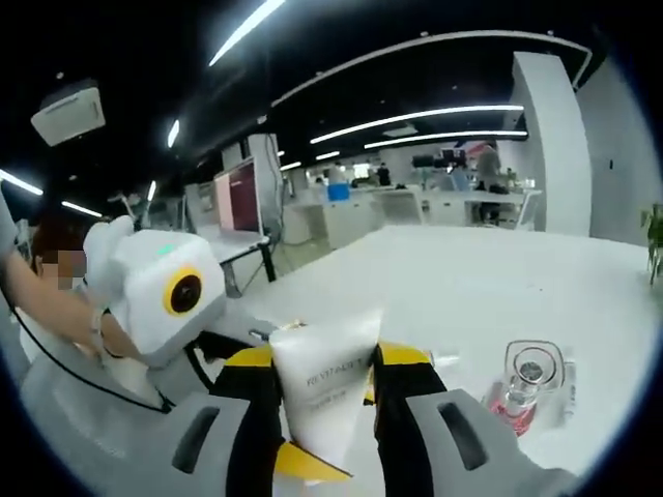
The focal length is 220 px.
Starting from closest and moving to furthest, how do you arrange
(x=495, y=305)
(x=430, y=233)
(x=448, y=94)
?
1. (x=495, y=305)
2. (x=430, y=233)
3. (x=448, y=94)

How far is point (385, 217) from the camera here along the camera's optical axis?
2155 mm

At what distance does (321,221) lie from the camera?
3590mm

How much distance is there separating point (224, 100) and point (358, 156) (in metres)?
5.03

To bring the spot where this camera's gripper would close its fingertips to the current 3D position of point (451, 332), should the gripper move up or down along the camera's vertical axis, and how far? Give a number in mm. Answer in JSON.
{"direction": "down", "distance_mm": 85}

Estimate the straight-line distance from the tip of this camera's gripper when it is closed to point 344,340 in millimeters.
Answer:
42

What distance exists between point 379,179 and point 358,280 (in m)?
4.96

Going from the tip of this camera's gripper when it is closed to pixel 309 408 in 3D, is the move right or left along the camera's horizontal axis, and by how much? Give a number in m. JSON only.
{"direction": "left", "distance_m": 0.020}

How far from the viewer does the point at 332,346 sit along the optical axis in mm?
87

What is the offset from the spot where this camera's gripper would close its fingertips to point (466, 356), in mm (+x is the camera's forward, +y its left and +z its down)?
(123, -195, 104)

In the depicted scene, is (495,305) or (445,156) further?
(445,156)

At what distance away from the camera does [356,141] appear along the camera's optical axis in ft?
16.11

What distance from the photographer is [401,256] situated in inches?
27.53

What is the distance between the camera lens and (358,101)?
11.534ft

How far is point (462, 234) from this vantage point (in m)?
0.82

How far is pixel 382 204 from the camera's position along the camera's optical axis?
2.14 metres

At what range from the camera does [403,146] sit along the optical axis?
4689 mm

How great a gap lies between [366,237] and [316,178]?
423.2 cm

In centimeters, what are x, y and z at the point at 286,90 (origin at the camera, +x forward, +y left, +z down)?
(284.4, 67.1, -258.1)

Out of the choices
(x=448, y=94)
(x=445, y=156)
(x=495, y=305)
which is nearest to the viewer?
(x=495, y=305)

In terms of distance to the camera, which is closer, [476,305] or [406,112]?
[476,305]

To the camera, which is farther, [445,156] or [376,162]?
[376,162]

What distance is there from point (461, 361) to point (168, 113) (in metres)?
3.52

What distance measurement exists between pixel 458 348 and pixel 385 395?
0.30 meters

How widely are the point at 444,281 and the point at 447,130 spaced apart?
5.10 meters

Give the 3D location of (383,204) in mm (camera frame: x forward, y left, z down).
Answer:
(2127, -560, -454)

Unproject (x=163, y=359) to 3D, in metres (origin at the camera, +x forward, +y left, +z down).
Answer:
(0.088, 0.094, 0.063)
